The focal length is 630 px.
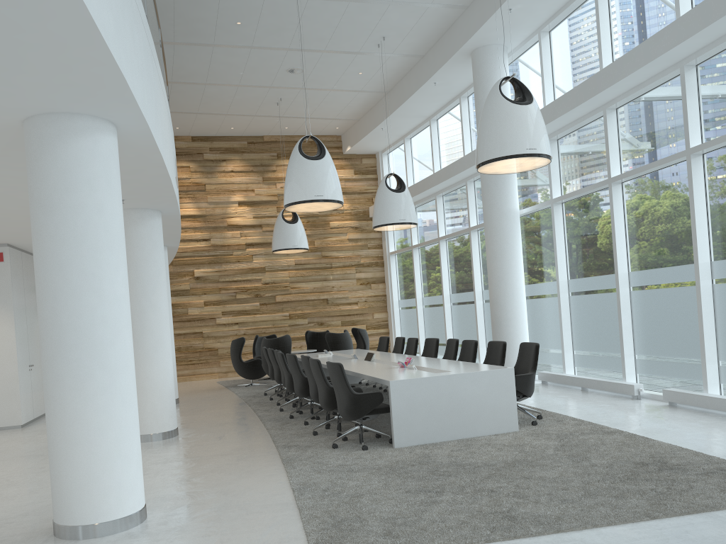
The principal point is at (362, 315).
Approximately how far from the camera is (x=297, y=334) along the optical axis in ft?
58.6

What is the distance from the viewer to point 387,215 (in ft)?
38.4

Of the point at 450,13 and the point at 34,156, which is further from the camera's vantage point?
the point at 450,13

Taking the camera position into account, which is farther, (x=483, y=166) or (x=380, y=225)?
(x=380, y=225)

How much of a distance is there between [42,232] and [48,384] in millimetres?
1110

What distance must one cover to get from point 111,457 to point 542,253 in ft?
29.0

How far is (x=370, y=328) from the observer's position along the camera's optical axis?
60.3 ft

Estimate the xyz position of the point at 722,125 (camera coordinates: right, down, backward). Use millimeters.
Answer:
(4215, -2225, -7365)

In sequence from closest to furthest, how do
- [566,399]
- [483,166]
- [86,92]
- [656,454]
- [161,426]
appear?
[86,92] < [656,454] < [483,166] < [161,426] < [566,399]

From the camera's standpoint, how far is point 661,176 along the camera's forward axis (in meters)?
8.44

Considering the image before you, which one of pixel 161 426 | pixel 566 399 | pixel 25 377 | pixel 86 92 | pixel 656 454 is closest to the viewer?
pixel 86 92

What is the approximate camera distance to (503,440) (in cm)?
670

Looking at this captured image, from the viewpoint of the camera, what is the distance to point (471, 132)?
543 inches

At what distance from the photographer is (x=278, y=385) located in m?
12.4

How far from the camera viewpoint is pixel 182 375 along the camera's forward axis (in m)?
17.1

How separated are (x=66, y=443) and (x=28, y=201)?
4.07 meters

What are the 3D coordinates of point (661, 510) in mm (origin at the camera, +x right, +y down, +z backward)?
(2006, 1309, -4220)

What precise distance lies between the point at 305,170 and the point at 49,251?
4.78 meters

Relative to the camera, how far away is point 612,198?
922 centimetres

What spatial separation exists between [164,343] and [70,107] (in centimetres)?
448

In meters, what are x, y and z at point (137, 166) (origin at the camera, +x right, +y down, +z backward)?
(-2.23, -1.47, -6.20)

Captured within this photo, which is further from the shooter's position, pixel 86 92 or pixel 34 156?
pixel 34 156

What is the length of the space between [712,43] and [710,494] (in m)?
5.42
